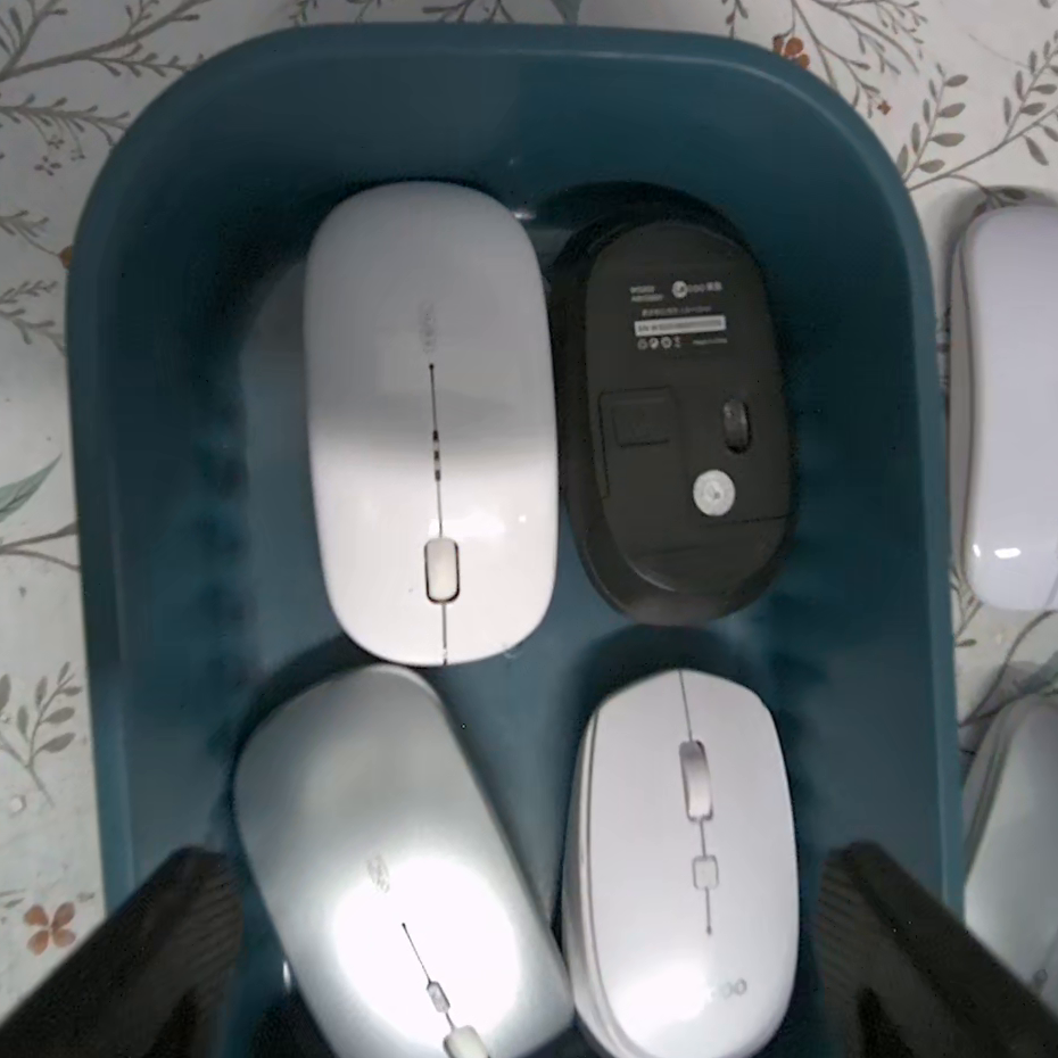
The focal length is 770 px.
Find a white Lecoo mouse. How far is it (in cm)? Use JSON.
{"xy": [684, 867], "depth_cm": 18.5}
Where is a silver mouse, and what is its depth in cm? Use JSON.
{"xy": [394, 867], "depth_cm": 17.6}
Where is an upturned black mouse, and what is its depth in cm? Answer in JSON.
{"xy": [678, 418], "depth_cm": 18.1}
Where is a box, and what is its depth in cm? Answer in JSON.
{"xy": [134, 361], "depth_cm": 13.9}
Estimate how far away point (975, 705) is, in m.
0.24
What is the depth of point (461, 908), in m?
0.18
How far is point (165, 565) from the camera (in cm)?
14.7
